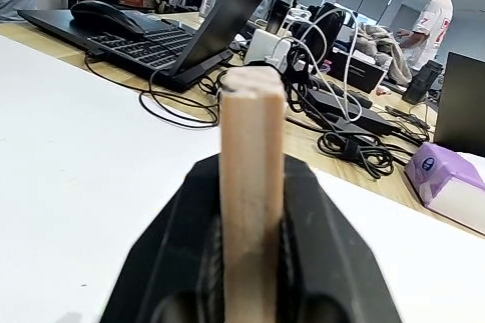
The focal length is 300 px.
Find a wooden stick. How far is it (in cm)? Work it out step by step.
Pixel: (252, 159)
Opposite edges: (223, 225), (279, 225)
Size in pixels = 279 - 223 = 56 px
Physical size ≈ 1.2 cm
Depth = focal length × physical size / size in pixels = 300 × 1.2 / 56 = 6.4 cm
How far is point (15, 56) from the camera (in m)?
0.348
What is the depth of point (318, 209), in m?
0.066
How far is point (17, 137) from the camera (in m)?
0.235
